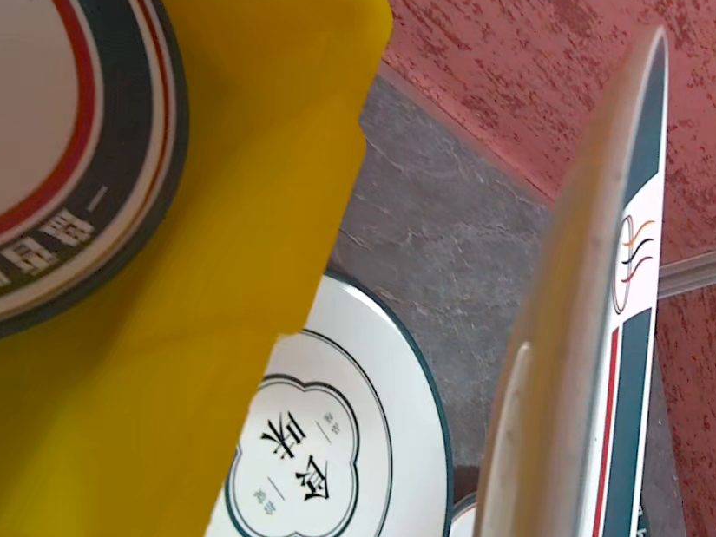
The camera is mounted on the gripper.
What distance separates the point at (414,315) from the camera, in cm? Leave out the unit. 38.7
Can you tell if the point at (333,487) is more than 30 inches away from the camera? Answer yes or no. no
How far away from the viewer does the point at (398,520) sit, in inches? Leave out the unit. 12.3
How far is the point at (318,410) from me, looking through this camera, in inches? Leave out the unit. 11.9
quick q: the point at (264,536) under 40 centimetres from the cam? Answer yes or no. yes
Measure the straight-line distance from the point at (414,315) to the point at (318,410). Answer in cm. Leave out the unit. 10.8
